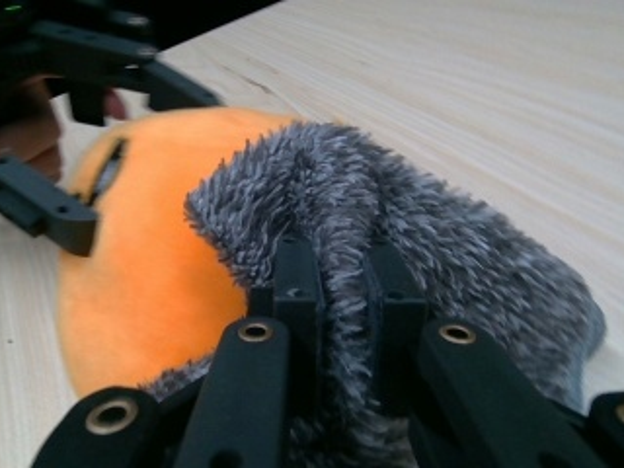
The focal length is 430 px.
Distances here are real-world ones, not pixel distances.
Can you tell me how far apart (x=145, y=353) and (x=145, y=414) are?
0.055 metres

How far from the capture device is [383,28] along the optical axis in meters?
0.418

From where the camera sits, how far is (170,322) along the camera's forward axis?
0.108m

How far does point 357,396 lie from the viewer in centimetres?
7.7

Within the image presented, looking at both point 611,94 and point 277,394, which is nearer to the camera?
point 277,394

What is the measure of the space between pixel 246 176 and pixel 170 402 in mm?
59

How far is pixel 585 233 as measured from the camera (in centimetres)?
20.2

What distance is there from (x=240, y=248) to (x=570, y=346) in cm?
7.5

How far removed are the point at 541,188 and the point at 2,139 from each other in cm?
26.0

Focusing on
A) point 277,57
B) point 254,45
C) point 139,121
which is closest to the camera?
point 139,121

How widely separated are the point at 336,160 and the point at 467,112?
0.214 metres

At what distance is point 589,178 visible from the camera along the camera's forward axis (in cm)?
22.7

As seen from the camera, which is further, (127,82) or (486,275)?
(127,82)

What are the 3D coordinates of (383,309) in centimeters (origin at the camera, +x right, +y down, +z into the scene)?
(1.2, 1.3, 7.3)

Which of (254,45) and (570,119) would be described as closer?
(570,119)

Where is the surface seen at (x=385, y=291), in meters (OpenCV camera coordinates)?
(0.013, 0.010, 0.075)

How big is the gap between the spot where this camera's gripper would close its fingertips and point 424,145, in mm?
182

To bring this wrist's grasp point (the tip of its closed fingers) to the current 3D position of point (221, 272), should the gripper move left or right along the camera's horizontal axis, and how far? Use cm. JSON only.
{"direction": "left", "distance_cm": 2.7}

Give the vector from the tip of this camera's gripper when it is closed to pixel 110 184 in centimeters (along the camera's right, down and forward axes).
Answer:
(-6.7, -2.2, 1.8)

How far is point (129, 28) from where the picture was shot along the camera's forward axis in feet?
0.601

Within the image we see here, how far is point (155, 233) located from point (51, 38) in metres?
0.112

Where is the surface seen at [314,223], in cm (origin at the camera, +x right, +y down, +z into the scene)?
(0.0, -0.2, 9.5)

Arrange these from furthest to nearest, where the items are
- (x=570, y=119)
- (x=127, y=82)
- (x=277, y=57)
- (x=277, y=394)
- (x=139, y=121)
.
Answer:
(x=277, y=57), (x=570, y=119), (x=127, y=82), (x=139, y=121), (x=277, y=394)

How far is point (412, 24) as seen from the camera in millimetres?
410

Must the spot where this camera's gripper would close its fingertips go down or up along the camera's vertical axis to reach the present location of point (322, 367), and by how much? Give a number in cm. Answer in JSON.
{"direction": "down", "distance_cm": 1.8}

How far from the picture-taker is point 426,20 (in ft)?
1.352

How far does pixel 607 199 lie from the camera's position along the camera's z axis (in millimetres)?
214
